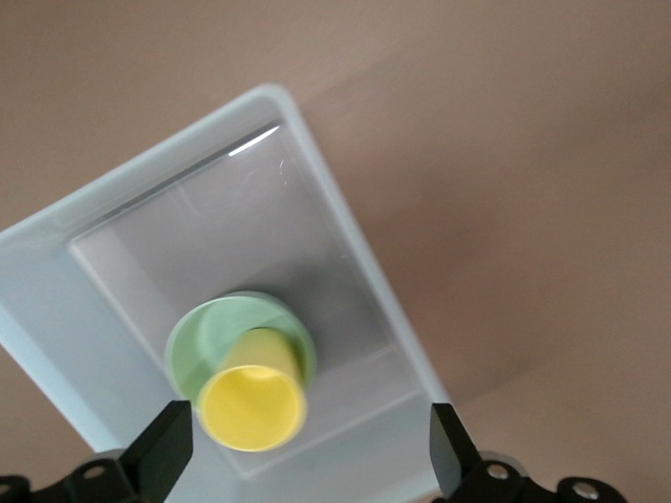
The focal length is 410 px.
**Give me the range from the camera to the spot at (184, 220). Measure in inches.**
13.9 inches

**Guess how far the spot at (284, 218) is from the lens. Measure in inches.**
14.1 inches

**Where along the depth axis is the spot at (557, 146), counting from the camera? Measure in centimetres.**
35.7 centimetres

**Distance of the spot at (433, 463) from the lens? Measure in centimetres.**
14.3 centimetres

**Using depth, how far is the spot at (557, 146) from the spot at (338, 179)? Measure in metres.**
0.197 metres

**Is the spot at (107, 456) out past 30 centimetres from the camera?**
No

